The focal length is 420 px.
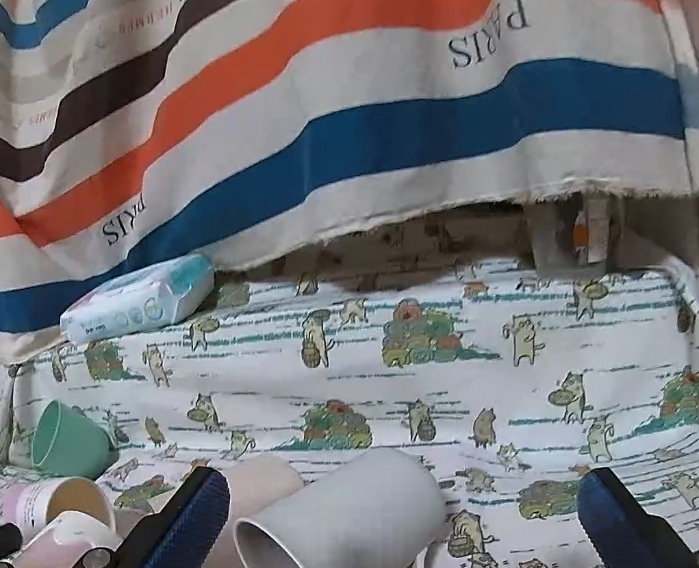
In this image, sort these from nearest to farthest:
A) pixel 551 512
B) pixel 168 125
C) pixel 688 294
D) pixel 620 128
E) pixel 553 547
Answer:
pixel 553 547, pixel 551 512, pixel 620 128, pixel 688 294, pixel 168 125

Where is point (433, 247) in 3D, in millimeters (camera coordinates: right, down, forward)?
(107, -48, 534)

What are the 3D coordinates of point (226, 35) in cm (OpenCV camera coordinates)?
(-14.8, -29.0, 41.2)

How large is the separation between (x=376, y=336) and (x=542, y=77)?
27.6cm

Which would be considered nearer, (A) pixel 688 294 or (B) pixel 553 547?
(B) pixel 553 547

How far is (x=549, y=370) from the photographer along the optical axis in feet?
1.216

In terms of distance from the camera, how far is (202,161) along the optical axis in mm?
463

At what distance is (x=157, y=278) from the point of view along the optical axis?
455mm

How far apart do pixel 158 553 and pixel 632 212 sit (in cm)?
54.3

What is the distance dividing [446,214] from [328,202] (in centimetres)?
22.0

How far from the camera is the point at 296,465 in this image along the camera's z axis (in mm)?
393

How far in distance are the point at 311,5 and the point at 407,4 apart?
93 mm

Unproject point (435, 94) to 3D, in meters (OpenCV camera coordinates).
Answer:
(0.077, -0.187, 0.375)

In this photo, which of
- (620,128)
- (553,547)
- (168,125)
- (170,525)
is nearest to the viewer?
(170,525)

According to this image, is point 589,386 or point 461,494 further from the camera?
point 589,386

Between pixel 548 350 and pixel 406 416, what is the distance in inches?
6.22

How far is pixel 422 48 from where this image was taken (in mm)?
365

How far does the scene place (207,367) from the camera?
0.430 meters

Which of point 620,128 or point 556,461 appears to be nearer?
point 620,128

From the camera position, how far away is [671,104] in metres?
0.273

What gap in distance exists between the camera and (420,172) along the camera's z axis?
0.373 metres

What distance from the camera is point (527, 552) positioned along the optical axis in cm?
21.7

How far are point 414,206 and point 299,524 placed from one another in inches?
11.12
